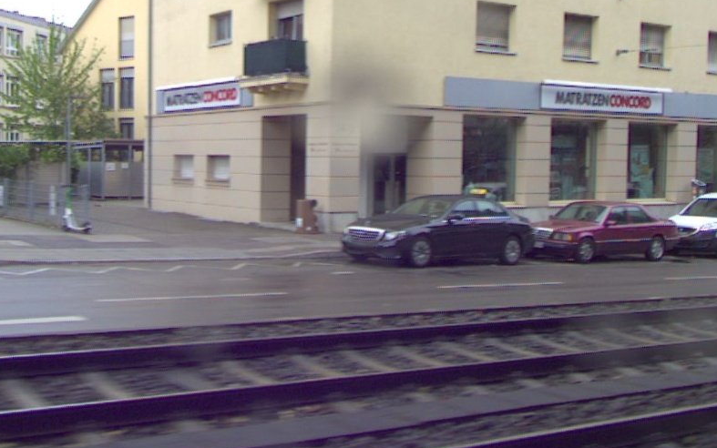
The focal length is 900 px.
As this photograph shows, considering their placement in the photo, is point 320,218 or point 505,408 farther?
point 320,218

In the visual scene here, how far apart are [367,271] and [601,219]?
8188 millimetres

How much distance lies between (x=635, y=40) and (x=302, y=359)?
26.7 m

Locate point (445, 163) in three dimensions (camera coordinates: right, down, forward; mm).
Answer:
(2393, -1698, 26701)

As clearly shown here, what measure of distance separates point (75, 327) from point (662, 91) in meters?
27.1

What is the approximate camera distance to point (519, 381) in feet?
27.0

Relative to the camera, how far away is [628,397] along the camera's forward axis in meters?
8.06

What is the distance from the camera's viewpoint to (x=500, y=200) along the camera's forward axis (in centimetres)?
2826

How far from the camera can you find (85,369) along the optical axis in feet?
25.8

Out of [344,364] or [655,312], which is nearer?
[344,364]

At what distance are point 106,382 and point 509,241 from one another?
1471 cm

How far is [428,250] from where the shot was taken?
19.2 metres

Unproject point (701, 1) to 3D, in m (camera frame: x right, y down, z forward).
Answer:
(11.75, -7.54, 34.11)

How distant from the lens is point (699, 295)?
14439 mm

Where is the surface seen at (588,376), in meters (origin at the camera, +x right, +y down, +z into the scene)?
(2.05, 1.34, 8.83)

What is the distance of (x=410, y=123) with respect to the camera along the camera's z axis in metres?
26.6

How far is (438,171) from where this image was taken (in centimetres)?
2655

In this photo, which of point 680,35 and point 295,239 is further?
point 680,35

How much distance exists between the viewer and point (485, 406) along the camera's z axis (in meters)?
7.76

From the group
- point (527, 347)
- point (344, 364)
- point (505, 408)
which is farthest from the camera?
point (527, 347)

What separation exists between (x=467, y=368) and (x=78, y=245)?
11665mm

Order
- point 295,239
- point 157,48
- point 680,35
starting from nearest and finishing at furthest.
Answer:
point 295,239, point 157,48, point 680,35

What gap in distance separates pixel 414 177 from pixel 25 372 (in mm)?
19927
